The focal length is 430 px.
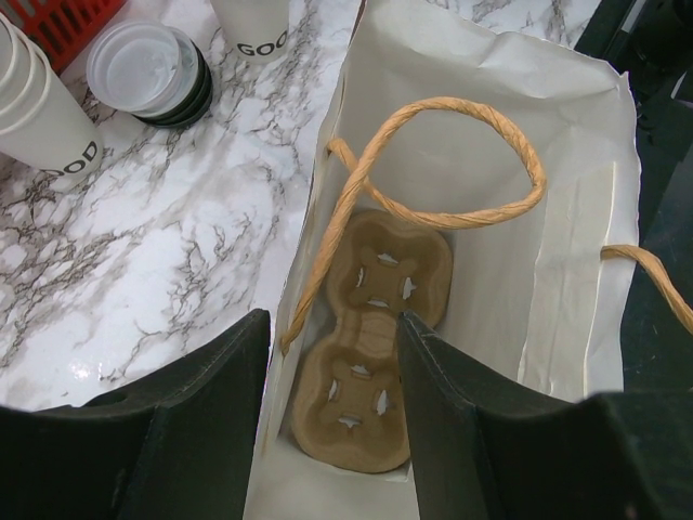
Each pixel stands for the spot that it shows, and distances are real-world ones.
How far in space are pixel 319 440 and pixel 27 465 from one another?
1.053 ft

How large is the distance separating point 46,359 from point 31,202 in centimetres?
15.3

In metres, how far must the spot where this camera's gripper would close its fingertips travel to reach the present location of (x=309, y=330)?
0.234

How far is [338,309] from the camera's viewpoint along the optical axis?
362 mm

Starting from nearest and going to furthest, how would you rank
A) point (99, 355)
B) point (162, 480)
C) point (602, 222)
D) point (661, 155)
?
point (162, 480)
point (602, 222)
point (99, 355)
point (661, 155)

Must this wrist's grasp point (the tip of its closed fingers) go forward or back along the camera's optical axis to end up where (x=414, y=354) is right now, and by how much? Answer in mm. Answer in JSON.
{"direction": "back", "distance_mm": 42}

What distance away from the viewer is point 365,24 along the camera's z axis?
0.588 feet

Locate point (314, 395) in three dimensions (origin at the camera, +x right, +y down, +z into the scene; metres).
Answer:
(-0.028, 0.107, 0.346)

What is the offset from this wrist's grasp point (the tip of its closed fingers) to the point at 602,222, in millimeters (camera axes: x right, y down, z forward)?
(108, -36, 20)

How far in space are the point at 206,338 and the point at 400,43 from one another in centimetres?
30.7

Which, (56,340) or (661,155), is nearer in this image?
(56,340)

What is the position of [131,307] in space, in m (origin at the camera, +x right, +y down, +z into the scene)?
(-0.204, 0.039, 0.394)

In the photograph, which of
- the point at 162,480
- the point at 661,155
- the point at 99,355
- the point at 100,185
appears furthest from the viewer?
the point at 661,155

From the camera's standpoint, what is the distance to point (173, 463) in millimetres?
67

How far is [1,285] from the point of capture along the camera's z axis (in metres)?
0.390

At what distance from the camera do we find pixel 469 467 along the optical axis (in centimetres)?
6.1

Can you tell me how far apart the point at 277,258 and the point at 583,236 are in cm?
29.0

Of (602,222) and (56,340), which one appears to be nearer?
(602,222)

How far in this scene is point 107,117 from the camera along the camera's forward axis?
0.432m

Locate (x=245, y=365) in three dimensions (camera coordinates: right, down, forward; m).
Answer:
(-0.028, 0.027, 0.112)

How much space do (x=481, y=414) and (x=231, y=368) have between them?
6.2 centimetres

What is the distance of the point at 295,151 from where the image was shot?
1.433 ft

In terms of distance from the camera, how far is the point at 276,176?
0.430 m

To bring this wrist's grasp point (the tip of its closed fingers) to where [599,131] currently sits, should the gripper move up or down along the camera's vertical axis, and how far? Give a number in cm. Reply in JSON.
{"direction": "up", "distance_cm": 7.6}

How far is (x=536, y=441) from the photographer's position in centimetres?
4.5

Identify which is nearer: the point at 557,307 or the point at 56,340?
the point at 557,307

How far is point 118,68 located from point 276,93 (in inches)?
5.95
